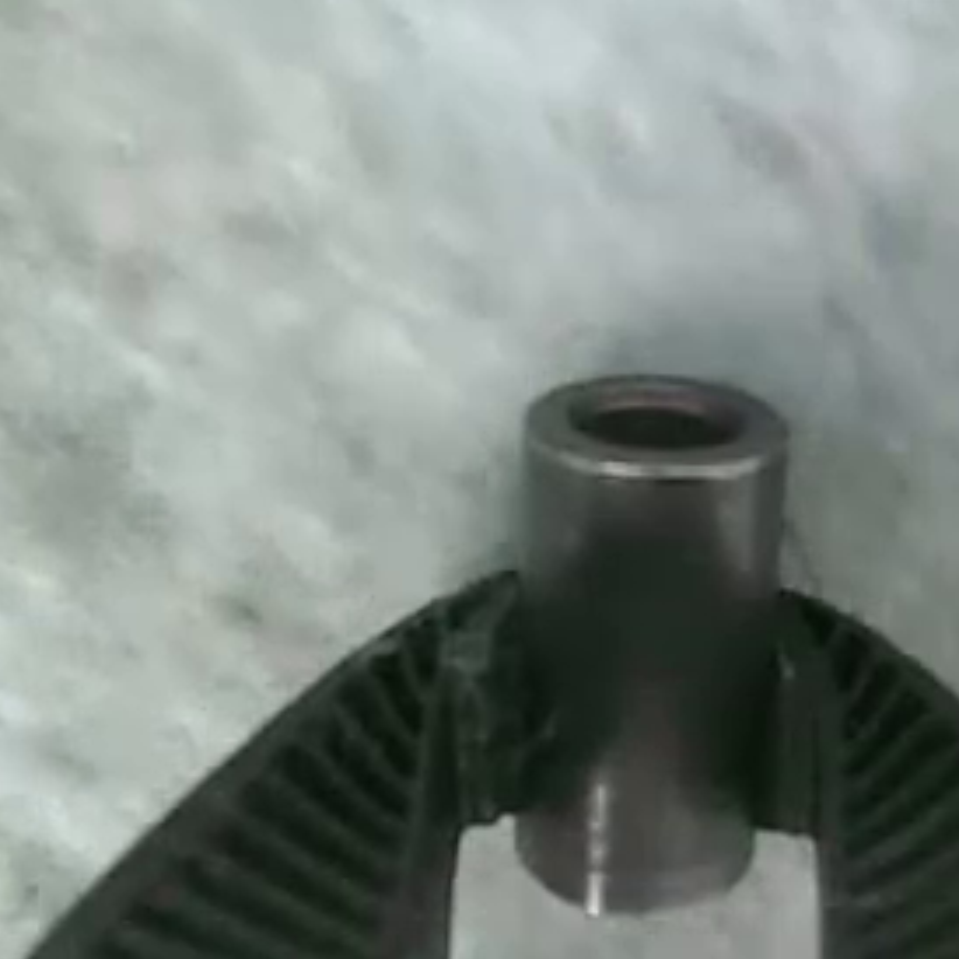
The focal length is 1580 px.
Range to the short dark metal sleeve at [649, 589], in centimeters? It's 11 cm away.
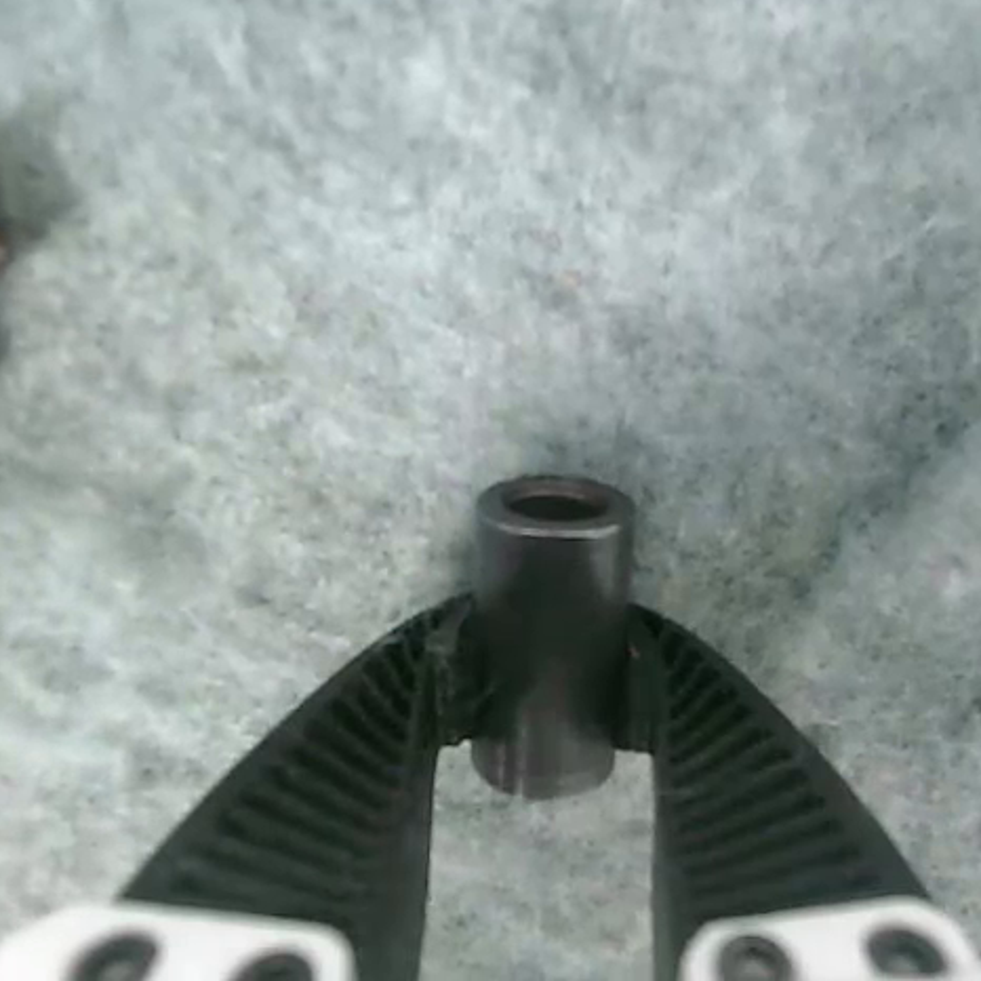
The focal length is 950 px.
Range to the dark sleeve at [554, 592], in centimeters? It's 10 cm away.
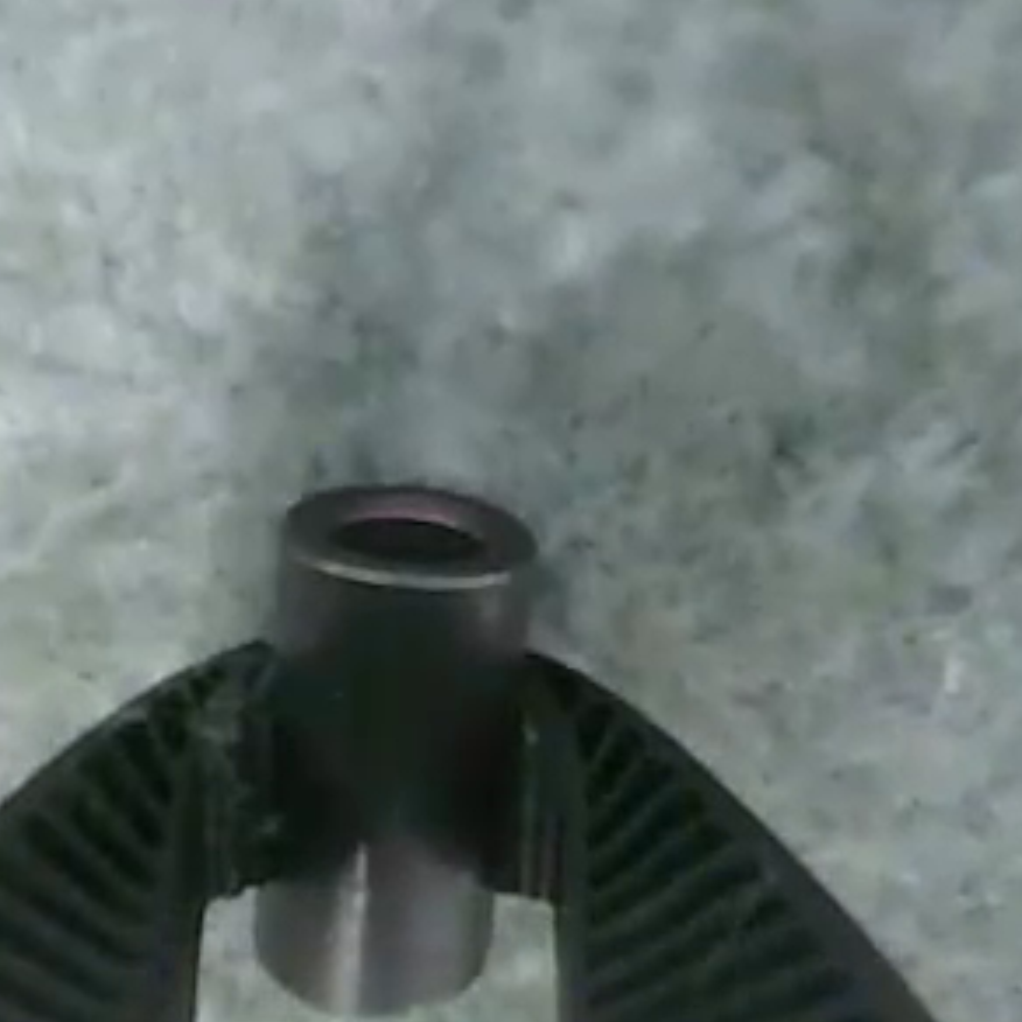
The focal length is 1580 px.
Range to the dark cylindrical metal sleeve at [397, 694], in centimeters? It's 11 cm away.
